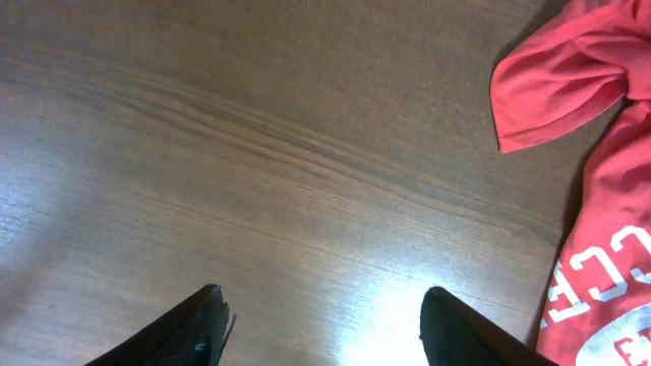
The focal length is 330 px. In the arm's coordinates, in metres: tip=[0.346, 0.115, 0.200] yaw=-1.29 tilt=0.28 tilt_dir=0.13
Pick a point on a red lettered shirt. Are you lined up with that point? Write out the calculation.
Red lettered shirt: at (577, 67)
Going straight down, the gripper lands at: (313, 186)
Gap right in the image ≈ 0.223 m
Gap up in the image ≈ 0.105 m
Image right, in the arm's axes = (cos(yaw), sin(yaw)) = (cos(-1.29), sin(-1.29)) = (0.277, -0.961)
Image up, in the arm's axes = (-sin(yaw), cos(yaw)) = (0.961, 0.277)
Move = gap right * image right + gap up * image up = 0.223 * (0.277, -0.961) + 0.105 * (0.961, 0.277) = (0.163, -0.185) m
New position = tip + move = (0.346, 0.115) + (0.163, -0.185) = (0.509, -0.070) m
Distance to move = sqrt(0.163^2 + (-0.185)^2) = 0.247 m
Lined up (within 0.02 m)? 0.247 >= 0.02, so no
